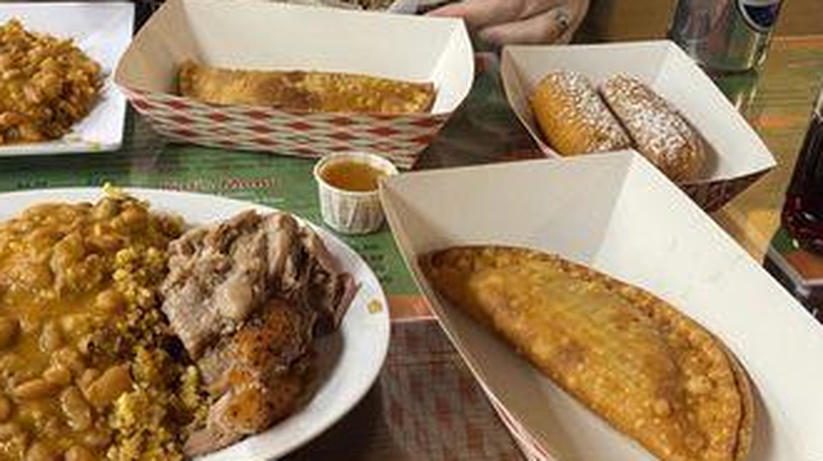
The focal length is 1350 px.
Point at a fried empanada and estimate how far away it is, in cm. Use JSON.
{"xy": [612, 352], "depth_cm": 48.8}
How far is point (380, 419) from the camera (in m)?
0.487
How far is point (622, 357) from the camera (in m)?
0.485
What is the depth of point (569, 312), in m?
0.502
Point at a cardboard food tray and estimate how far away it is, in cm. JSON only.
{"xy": [667, 267], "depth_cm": 53.0}
